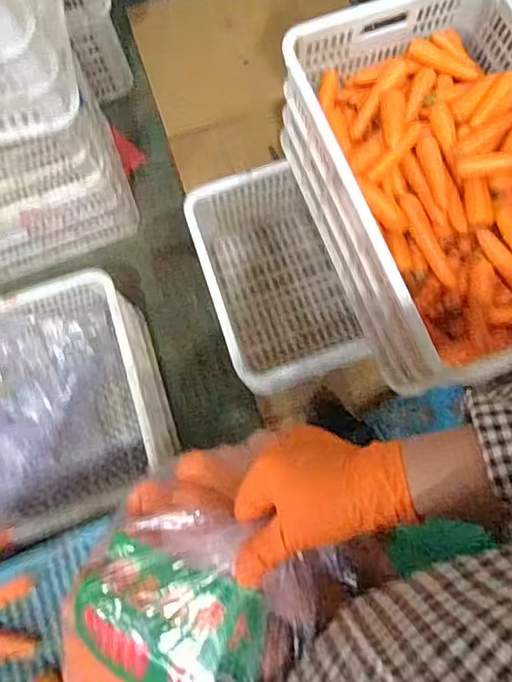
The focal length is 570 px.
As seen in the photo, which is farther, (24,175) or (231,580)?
(24,175)

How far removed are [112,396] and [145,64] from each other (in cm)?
90.0

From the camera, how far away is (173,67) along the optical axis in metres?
1.51

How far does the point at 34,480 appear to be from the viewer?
1241 mm

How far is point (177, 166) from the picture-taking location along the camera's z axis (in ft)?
4.86

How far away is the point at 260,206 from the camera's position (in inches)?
55.32

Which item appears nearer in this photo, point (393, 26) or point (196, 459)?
point (196, 459)

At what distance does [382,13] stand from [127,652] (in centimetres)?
94.1

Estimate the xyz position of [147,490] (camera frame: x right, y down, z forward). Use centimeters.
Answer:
(-9.1, 11.4, 53.2)

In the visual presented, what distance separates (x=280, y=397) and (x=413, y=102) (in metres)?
0.72

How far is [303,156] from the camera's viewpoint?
102.1cm

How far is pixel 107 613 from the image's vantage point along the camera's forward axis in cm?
46.8

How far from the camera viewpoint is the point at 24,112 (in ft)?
2.62

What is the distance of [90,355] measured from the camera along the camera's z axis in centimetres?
128.4

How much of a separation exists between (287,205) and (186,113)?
403 mm

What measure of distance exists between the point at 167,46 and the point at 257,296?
789 millimetres

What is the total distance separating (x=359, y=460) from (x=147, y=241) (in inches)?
43.10

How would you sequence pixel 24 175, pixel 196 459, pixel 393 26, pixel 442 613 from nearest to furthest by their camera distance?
pixel 442 613 < pixel 196 459 < pixel 393 26 < pixel 24 175

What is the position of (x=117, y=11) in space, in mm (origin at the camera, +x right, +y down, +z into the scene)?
(-401, -947, 1456)

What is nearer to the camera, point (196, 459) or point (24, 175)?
point (196, 459)

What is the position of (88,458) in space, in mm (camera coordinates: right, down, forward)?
(-363, 223, 1346)

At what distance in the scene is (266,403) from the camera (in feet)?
4.48

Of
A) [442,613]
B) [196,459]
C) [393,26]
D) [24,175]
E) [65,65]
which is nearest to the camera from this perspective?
[442,613]
